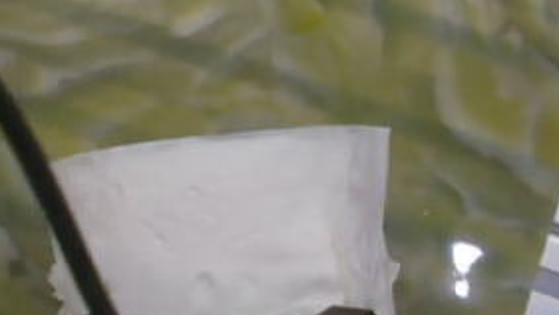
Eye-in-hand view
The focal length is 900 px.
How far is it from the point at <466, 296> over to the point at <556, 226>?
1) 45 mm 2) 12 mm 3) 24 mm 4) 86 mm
1
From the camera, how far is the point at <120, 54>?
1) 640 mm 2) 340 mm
2
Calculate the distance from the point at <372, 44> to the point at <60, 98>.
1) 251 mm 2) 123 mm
2
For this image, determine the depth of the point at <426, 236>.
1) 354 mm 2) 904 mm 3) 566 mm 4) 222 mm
1
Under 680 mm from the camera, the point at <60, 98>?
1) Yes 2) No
1
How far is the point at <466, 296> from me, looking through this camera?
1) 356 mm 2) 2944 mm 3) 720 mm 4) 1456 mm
1
